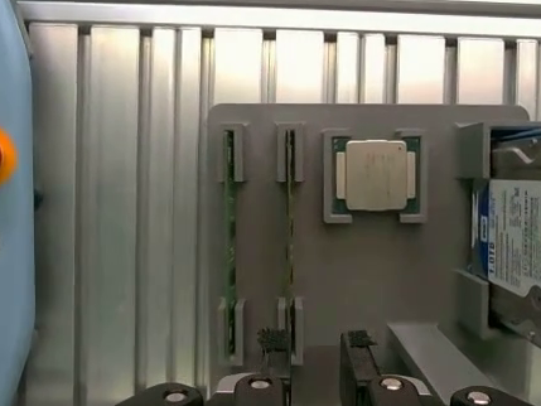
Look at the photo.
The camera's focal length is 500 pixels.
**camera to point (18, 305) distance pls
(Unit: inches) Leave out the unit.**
11.6

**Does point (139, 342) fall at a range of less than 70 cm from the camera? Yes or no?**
yes

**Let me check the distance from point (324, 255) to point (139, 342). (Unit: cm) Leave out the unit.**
13.5

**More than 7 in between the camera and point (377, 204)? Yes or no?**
yes

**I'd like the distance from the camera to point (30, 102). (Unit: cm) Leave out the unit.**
29.3

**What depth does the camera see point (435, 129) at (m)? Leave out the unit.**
0.314

